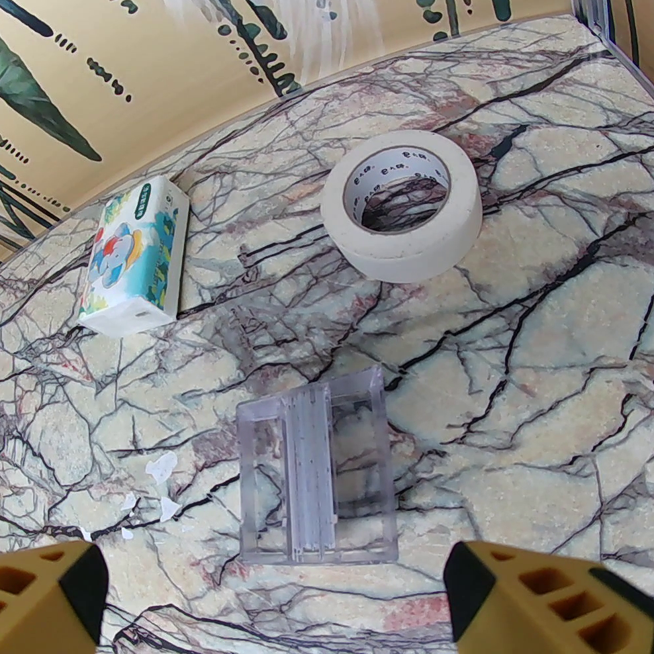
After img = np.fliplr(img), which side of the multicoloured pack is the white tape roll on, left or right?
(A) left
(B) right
(A)
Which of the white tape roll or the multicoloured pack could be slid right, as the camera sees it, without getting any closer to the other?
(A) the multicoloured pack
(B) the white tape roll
(B)
